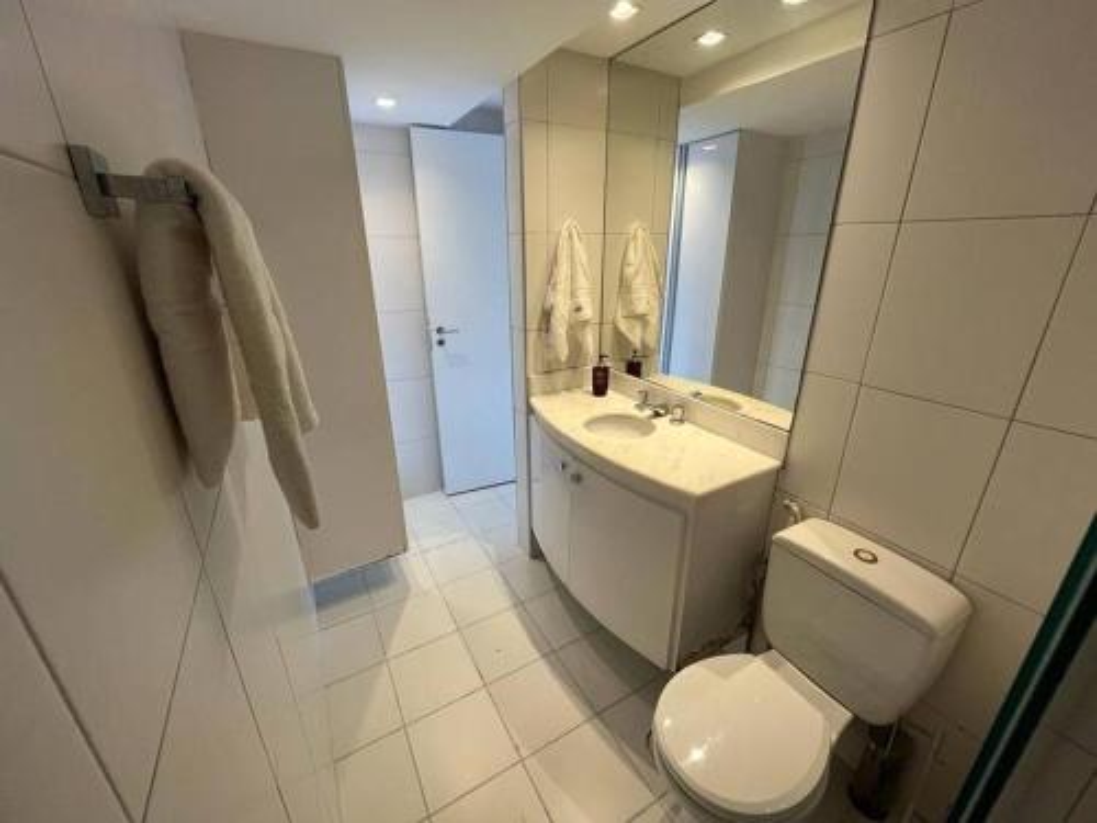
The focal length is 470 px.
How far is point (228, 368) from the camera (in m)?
0.48
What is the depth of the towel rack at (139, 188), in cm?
42.1
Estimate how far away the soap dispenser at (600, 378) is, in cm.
199.7
